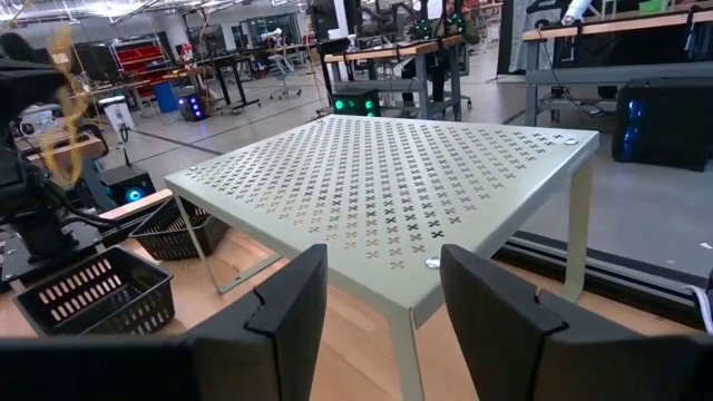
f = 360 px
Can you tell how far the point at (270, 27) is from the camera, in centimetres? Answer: Estimated at 493.9 cm.
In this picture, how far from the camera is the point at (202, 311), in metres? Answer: 0.404 m from the camera.
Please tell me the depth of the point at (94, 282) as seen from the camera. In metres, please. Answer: Somewhere near 0.446 m.
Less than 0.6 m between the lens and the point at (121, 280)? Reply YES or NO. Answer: YES
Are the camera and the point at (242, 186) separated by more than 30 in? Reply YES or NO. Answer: NO
